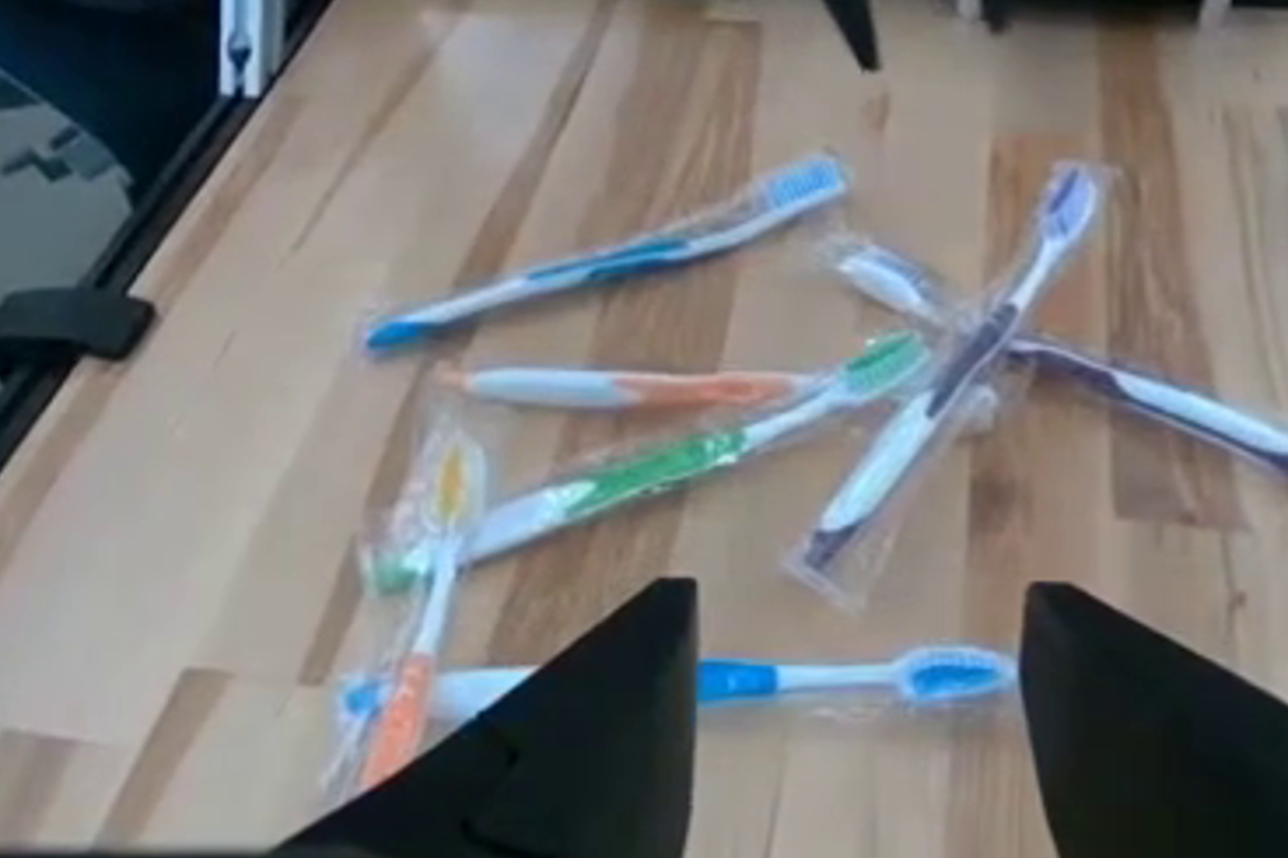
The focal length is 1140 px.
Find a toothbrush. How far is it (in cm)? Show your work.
Location: (803, 183)
Opposite edges: (378, 353), (846, 173)
Apparent span = sqrt((846 - 378)^2 + (353 - 173)^2) = 501 px
True span: about 18.5 cm
Distance = focal length * true span / apparent span = 1140 * 18.5 / 501 = 42.1 cm
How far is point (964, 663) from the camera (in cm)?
30.5
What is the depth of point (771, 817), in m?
0.294
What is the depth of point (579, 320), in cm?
40.9
